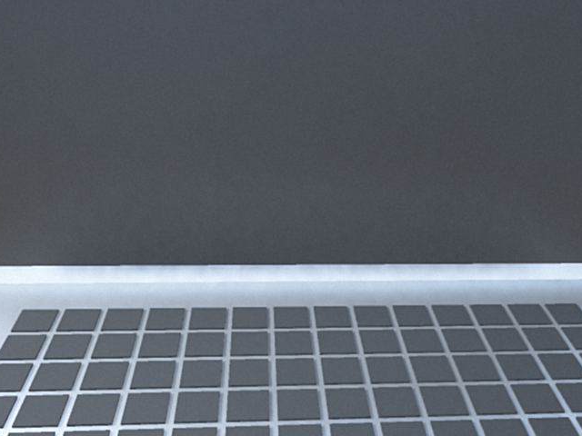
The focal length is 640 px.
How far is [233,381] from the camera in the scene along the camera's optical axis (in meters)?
0.26

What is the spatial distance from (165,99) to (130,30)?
0.03 m

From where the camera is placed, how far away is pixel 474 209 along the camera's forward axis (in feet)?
1.06

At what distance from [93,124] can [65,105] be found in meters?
0.01

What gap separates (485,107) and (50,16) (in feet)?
0.67

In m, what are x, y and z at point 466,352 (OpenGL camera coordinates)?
(0.077, -0.059, -0.278)

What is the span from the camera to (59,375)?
25.9cm

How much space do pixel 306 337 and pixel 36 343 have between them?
114mm

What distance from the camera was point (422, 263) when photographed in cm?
32.7

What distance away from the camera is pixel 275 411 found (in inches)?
9.61

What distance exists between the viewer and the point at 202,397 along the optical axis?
0.816ft

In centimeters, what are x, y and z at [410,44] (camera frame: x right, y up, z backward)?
(5.6, 8.1, -30.1)

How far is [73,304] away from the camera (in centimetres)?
30.4

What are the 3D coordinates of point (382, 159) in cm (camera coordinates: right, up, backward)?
(4.5, 2.9, -31.3)

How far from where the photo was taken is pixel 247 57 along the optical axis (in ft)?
0.98

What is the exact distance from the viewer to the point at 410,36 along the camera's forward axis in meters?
0.30
